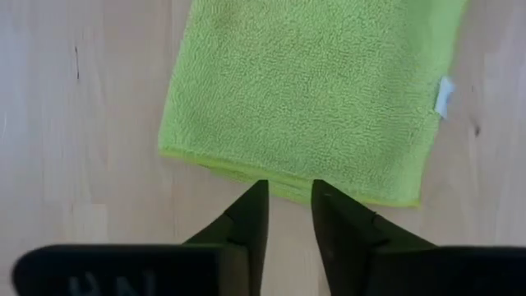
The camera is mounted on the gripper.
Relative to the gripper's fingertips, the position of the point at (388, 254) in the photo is lower.
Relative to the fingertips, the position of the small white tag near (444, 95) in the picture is higher.
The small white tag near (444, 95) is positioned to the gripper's right.
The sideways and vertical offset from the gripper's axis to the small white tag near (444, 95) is 9.5 cm right and 3.2 cm up.
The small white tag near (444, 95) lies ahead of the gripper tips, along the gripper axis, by 6.1 cm.
